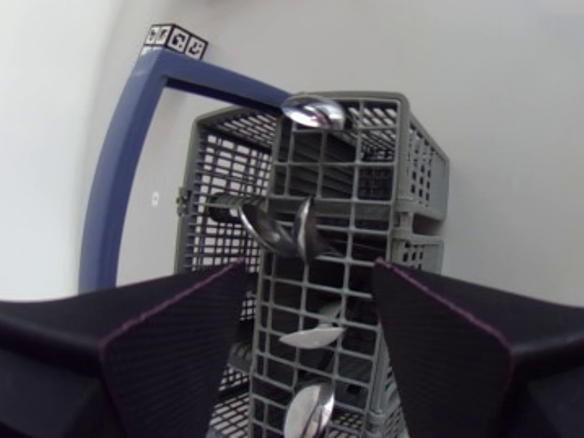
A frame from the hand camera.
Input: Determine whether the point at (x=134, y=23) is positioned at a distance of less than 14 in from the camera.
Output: no
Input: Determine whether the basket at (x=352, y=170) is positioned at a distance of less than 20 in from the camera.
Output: yes
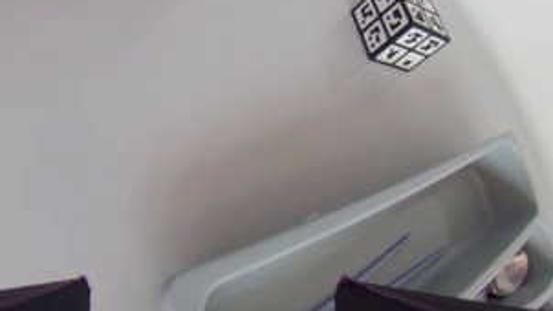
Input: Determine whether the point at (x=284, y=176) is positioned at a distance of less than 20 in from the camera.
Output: yes
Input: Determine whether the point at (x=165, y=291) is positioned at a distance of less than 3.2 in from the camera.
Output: no
